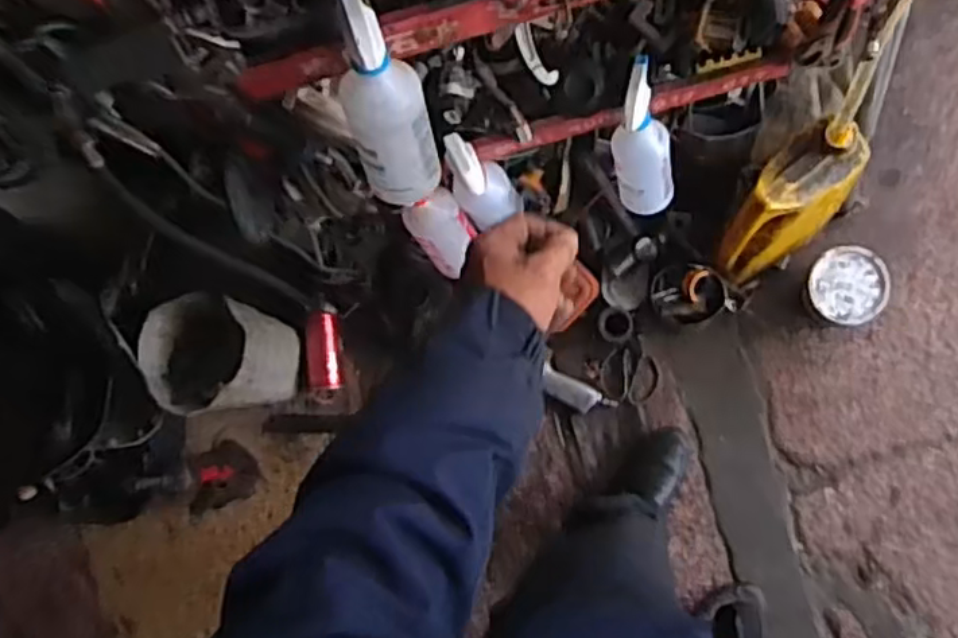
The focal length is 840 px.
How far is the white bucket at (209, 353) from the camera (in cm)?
133.4
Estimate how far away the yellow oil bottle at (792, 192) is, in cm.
127.2
